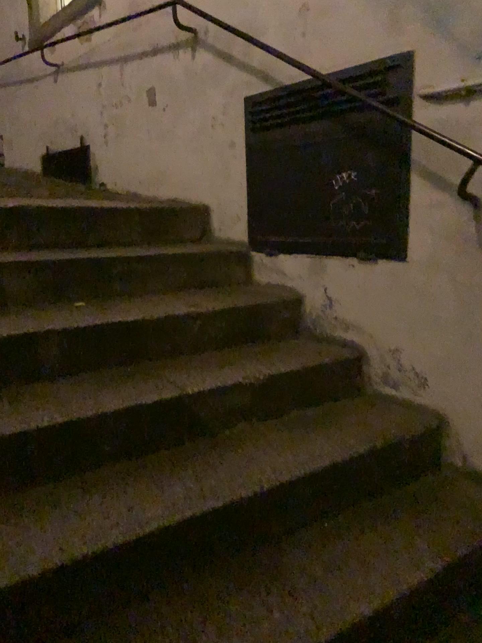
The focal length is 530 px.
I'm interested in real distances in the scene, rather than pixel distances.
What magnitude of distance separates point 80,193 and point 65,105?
3.85 feet

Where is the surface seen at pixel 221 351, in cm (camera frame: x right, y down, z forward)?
(-7, 13, 188)

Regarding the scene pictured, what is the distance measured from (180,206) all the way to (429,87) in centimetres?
117

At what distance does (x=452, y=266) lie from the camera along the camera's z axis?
157 cm

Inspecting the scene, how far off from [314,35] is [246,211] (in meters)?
0.70

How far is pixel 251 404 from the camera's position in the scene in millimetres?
1671

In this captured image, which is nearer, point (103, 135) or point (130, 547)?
point (130, 547)

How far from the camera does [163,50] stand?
2.58m

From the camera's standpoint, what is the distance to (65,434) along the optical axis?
1.34 m

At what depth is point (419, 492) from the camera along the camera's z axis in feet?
5.17

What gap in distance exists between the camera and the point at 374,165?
1.73m

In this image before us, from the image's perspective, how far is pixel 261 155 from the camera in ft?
7.00

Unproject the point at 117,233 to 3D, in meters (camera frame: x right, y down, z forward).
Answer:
(-0.51, -0.34, 2.22)

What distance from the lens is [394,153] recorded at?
5.47 feet

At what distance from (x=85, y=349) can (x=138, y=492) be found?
0.55 m

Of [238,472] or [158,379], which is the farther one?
[158,379]

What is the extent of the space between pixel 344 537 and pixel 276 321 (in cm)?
90

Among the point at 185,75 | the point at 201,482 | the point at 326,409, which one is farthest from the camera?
the point at 185,75

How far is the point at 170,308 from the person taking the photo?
1.84 meters

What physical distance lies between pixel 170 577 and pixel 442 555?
2.18 feet

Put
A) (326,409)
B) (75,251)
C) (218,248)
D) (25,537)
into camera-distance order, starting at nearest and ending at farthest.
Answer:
(25,537)
(326,409)
(75,251)
(218,248)

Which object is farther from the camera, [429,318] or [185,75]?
[185,75]

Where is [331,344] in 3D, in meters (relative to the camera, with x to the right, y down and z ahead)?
(0.34, 0.11, 1.98)
